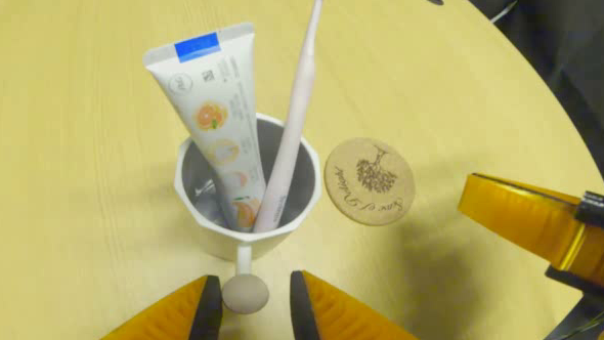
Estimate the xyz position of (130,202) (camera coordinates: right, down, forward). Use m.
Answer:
(-0.128, 0.030, 0.219)

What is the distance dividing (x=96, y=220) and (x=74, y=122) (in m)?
0.11

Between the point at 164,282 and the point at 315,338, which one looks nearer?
the point at 315,338

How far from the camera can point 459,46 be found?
1.473ft

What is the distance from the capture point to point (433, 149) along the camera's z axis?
1.042ft

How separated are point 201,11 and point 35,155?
0.942ft

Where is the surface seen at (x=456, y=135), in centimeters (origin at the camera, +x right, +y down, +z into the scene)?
(17.6, -4.0, 33.7)

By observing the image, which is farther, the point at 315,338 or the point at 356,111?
the point at 356,111

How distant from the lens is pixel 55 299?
6.58 inches

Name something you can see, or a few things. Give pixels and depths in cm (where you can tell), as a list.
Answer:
- table (11, 178): 20.0 cm
- cup (219, 236)
- toothbrush (303, 86)
- coaster (370, 181): 27.7 cm

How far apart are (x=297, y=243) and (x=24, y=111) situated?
0.30m

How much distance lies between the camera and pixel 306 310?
0.388ft

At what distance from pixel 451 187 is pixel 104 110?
34.3 centimetres

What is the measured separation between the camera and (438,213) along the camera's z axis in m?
0.28

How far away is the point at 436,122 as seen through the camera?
34.0 centimetres

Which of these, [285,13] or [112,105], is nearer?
[112,105]

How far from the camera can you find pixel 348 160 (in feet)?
0.93

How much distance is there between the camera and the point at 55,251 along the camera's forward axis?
18.4 cm
